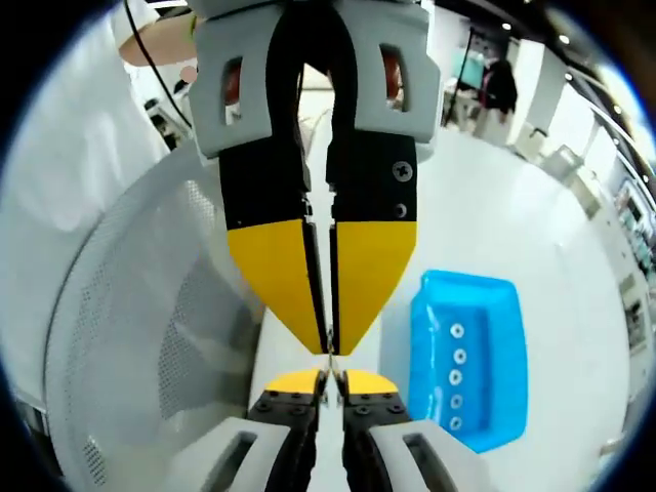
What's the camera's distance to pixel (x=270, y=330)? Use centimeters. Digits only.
20.2
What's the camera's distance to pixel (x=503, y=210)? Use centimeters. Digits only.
32.5
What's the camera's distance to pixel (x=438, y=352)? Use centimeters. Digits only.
18.9
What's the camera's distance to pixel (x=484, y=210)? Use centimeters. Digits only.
31.7
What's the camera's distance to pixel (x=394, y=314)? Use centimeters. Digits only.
21.5
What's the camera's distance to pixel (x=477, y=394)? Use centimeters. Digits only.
16.0
